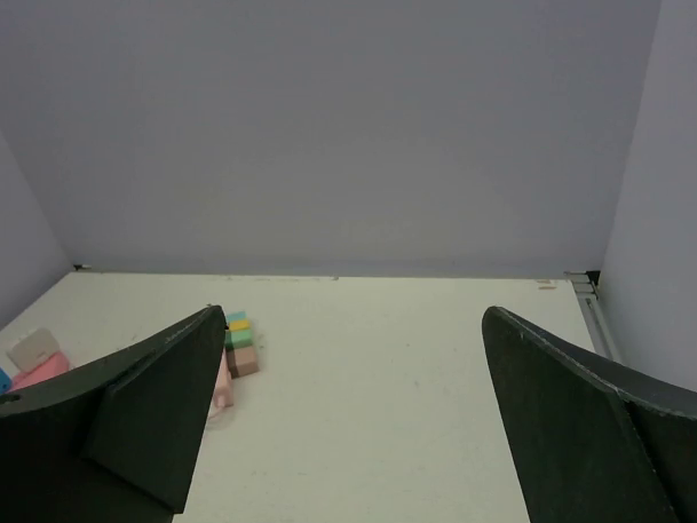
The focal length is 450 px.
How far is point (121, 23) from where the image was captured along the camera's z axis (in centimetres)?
75.8

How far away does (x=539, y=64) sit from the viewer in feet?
2.194

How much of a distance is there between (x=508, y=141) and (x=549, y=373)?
717mm

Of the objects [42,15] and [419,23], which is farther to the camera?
[42,15]

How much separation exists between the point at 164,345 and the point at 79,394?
30 millimetres

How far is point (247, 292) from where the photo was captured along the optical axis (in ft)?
2.977

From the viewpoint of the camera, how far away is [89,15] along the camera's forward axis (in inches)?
29.97

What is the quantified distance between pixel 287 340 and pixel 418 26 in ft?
1.778

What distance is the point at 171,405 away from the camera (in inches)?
4.25

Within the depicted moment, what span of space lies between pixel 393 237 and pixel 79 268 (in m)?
0.784

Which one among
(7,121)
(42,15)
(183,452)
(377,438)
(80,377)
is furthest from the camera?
(7,121)

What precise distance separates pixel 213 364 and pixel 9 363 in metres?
0.897

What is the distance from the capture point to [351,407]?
641 mm

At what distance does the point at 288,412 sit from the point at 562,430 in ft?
1.965

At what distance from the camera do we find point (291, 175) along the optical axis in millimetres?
855

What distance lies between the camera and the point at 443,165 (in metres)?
0.786

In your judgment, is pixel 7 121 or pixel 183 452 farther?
pixel 7 121

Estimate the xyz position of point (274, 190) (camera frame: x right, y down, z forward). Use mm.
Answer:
(-144, -138, 880)

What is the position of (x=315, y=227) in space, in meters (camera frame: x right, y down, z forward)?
(-0.066, -0.069, 0.908)

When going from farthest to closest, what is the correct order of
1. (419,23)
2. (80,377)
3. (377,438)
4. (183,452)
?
1. (419,23)
2. (377,438)
3. (183,452)
4. (80,377)

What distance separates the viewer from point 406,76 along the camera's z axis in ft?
2.348

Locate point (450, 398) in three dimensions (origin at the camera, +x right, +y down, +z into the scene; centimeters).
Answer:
(14.4, 19.5, 63.3)
